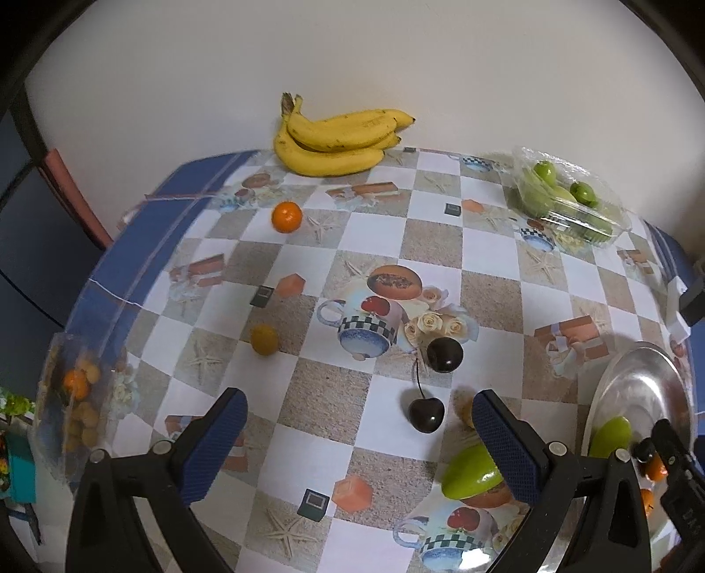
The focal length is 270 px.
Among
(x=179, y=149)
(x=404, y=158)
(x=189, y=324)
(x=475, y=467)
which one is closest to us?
(x=475, y=467)

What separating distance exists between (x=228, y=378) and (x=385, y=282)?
0.578ft

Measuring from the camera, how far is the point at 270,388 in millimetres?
219

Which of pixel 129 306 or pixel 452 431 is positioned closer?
pixel 452 431

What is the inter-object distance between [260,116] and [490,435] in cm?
56.6

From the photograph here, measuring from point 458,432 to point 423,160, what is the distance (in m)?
0.379

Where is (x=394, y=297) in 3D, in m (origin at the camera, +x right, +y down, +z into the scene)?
(0.034, -0.012, 0.251)

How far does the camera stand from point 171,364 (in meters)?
0.237

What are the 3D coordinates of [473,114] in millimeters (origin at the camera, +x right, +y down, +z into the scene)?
(181, -306, 312)

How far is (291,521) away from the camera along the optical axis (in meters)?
0.160

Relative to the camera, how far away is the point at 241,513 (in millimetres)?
163

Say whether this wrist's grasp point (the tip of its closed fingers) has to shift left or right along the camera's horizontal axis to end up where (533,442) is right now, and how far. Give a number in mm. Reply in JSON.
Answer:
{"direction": "right", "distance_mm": 58}

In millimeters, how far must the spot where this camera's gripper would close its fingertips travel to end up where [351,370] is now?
92

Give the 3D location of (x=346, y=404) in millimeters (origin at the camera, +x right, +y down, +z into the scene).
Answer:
(-8, 75, 208)

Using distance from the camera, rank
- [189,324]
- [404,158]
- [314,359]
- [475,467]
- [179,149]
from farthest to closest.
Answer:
1. [179,149]
2. [404,158]
3. [189,324]
4. [314,359]
5. [475,467]

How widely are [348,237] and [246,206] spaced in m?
0.175

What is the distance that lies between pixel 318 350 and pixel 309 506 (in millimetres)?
134

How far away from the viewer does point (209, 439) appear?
0.073 m

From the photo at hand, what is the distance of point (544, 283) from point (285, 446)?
298 mm

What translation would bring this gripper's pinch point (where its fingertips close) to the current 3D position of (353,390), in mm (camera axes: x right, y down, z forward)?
(-3, 30, 83)

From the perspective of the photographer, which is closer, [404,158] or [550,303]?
[550,303]

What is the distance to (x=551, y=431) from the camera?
0.564ft

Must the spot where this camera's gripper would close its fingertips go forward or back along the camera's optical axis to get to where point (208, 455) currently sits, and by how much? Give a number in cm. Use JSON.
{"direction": "back", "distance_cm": 6.1}

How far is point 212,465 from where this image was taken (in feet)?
0.231

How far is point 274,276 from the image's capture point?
27.7 cm

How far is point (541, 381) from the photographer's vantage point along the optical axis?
0.638 ft
